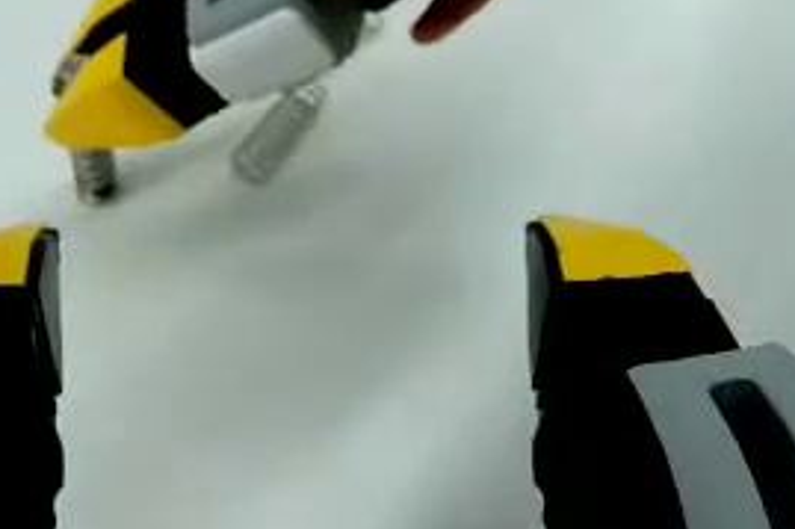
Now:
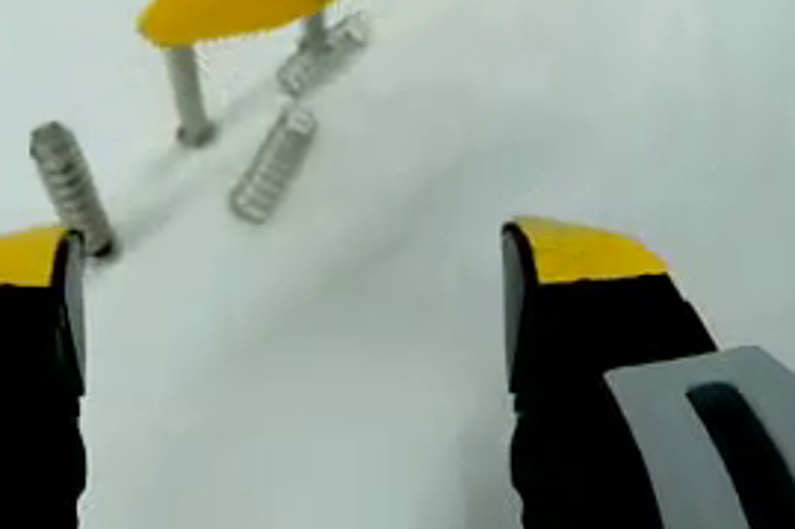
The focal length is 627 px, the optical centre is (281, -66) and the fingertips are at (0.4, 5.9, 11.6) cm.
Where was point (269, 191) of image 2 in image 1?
[271, 154]
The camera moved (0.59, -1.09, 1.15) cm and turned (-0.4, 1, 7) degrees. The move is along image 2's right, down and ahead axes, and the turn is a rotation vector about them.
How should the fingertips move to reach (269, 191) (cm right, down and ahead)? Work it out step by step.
Same point in image 1: (271, 154)
Lens distortion: too large to triangulate
Depth ≈ 21.1 cm
Right of the camera ≈ -0.4 cm
Down from the camera ≈ 9.2 cm
From the fingertips = (right, down, depth) - fingertips = (-0.4, 9.2, 21.1) - (0.4, 5.9, 11.6) = (-0.8, 3.3, 9.5) cm
Between the fingers? no
